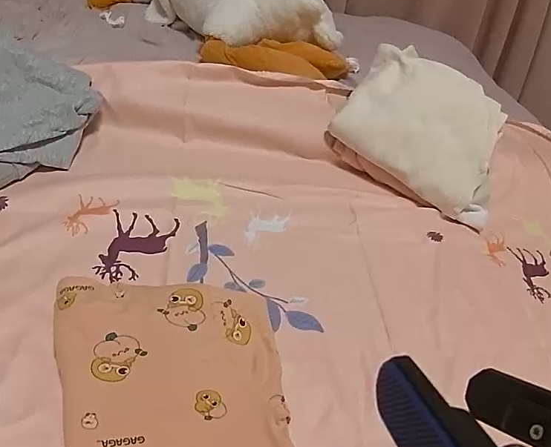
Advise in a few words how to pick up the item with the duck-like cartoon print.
Pinch an edge and lift gently

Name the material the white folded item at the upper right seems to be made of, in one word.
Fabric

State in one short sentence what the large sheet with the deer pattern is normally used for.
It is normally used to cover a bed.

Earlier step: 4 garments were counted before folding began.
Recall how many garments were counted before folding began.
4 garments

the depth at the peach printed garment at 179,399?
33.9 cm

